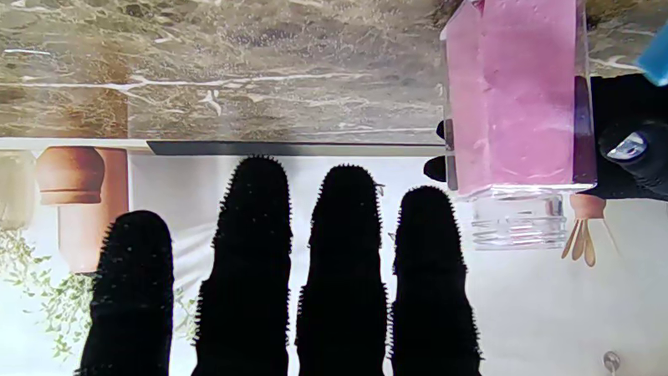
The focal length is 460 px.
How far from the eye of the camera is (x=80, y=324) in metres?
0.559

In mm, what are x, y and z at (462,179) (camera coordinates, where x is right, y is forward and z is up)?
(68, 244, 4)

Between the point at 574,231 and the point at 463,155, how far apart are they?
60.4 centimetres

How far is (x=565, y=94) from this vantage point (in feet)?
0.752

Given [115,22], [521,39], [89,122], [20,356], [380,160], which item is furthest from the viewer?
[380,160]

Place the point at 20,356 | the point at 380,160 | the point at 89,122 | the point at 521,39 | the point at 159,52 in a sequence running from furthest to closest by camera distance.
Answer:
the point at 380,160 > the point at 20,356 > the point at 89,122 > the point at 159,52 > the point at 521,39

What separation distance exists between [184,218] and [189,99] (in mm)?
255

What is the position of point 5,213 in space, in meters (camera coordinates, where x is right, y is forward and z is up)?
(-0.402, 0.557, -0.032)

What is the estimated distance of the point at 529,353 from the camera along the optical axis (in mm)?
685

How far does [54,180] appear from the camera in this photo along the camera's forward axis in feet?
1.886

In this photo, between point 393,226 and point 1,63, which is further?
point 393,226

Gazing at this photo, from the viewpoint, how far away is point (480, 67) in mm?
230

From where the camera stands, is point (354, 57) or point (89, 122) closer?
point (354, 57)

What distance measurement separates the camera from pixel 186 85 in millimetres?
365

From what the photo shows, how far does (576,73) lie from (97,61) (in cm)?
29.2

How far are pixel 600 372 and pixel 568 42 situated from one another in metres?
0.662

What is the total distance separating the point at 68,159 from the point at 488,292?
0.618 meters

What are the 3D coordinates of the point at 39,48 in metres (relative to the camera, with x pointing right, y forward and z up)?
(-0.183, 0.292, 0.086)

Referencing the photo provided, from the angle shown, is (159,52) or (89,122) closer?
(159,52)

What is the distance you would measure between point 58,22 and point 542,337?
2.371 ft

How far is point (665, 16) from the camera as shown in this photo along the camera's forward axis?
269 mm

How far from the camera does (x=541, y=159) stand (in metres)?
0.222

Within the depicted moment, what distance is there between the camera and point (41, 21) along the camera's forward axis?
26.0 centimetres
